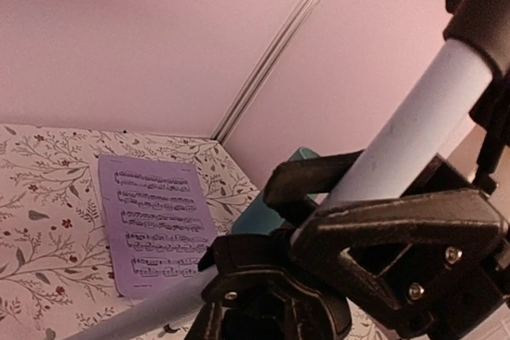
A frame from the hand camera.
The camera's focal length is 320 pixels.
Looking down the gripper's axis, how far ahead of the tips is the sheet music near (159, 226)?
A. 14.4 centimetres B. 22.1 centimetres C. 52.2 centimetres D. 33.9 centimetres
-> D
lateral delta fingertips to the sheet music near (159, 226)
A. right 15.7 centimetres B. left 15.7 centimetres
-> B
